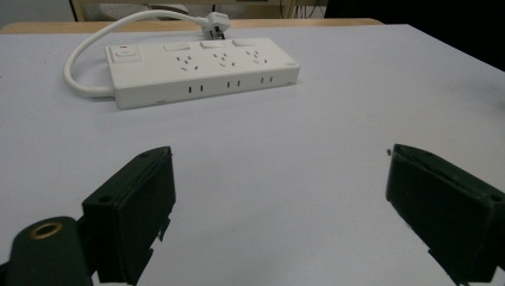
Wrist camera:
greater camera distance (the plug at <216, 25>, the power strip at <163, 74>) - The plug
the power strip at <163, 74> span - 21.0 cm
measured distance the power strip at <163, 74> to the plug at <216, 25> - 15.8 cm
